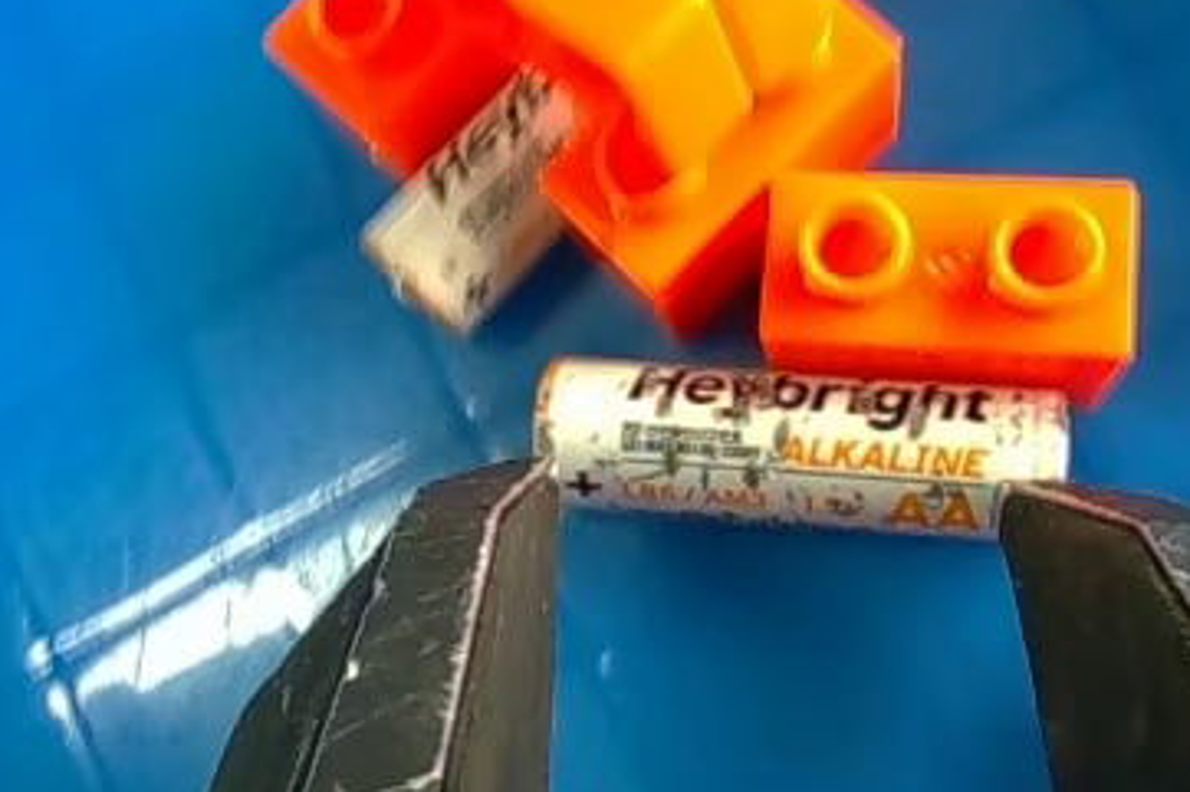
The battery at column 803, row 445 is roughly 0.5 inches across.
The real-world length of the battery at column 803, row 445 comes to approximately 1.9 inches.
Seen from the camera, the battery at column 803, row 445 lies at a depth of 4.6 inches.
